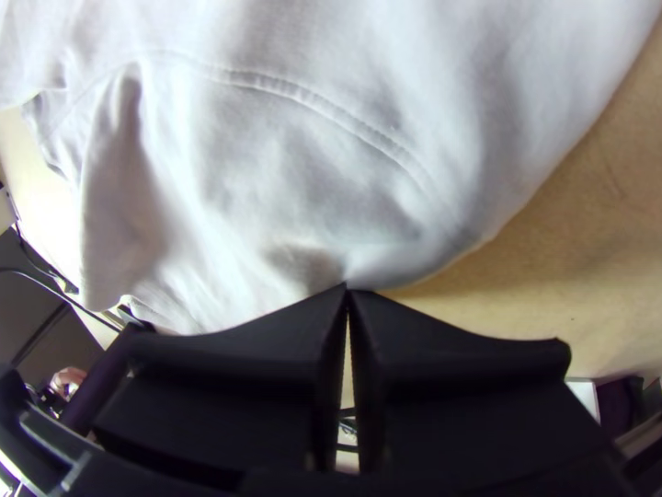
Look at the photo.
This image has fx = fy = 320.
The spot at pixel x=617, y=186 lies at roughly 0.060 metres from the camera.
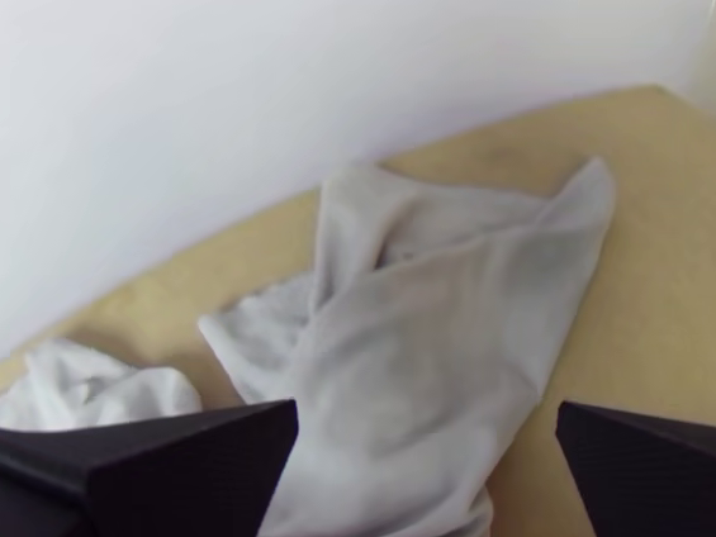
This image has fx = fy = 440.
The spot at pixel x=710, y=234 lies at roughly 0.258 metres from the camera.
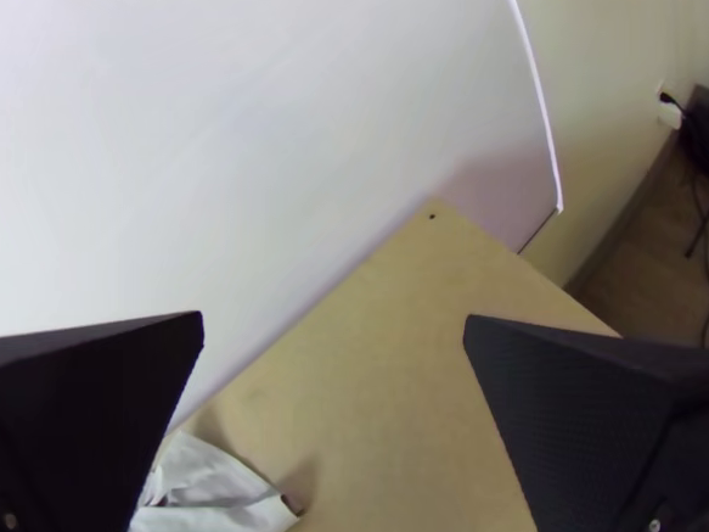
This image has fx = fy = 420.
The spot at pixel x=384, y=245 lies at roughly 0.486 metres from the camera.
